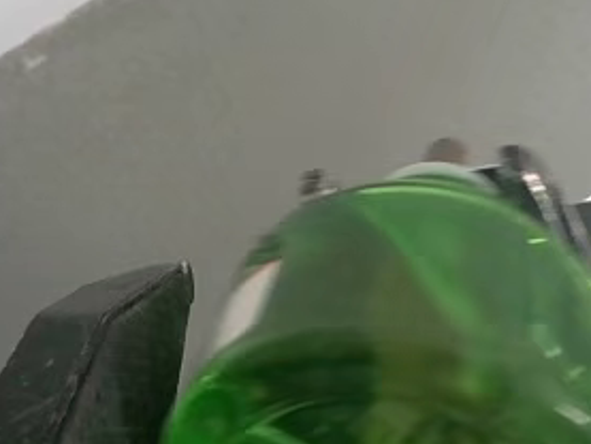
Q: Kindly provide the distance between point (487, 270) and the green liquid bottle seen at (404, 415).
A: 0.7 inches
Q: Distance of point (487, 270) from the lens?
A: 3.2 inches
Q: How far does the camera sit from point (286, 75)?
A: 28.1 inches
